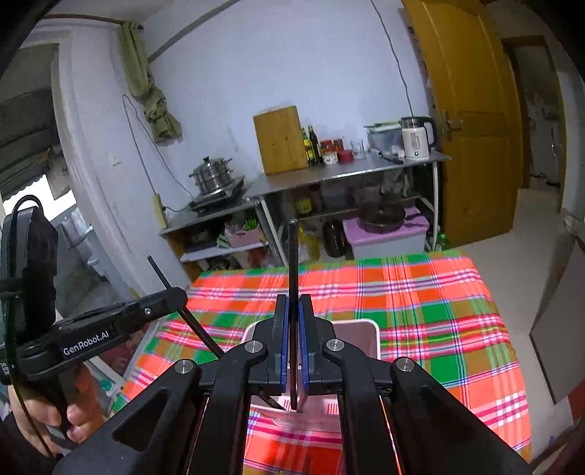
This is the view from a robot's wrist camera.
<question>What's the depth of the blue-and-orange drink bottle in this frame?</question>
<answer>No blue-and-orange drink bottle in view, so I can't say.</answer>
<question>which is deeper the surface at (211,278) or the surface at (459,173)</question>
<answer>In this photo, of the surface at (211,278) and the surface at (459,173), the more distant one is the surface at (459,173).</answer>
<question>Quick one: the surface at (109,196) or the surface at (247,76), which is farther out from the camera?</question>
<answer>Of the surface at (247,76) and the surface at (109,196), the camera is farther from the surface at (247,76).</answer>
